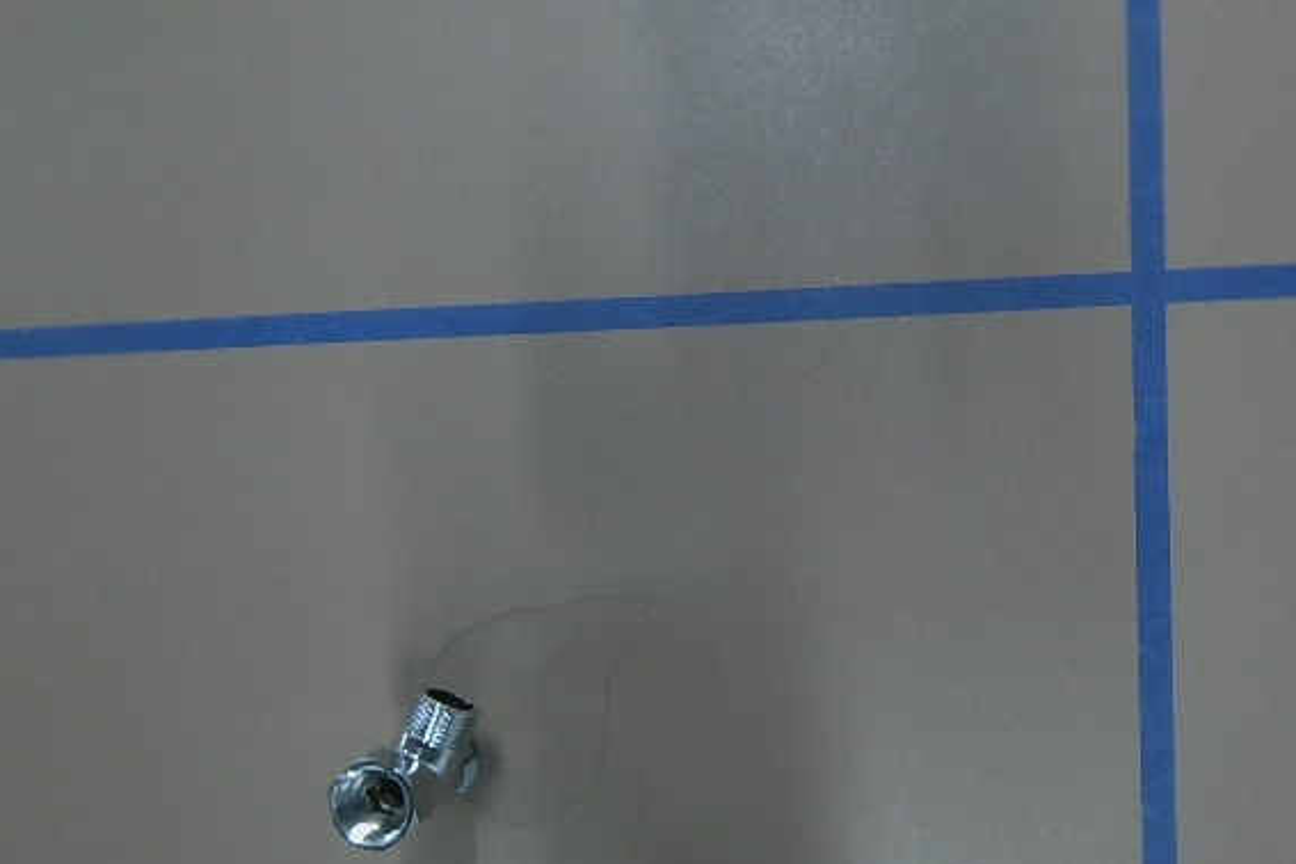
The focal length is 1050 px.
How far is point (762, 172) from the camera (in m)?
0.33
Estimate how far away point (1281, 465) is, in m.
0.32
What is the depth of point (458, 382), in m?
0.34
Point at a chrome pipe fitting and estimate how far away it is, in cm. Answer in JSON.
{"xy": [380, 798], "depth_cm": 30.0}
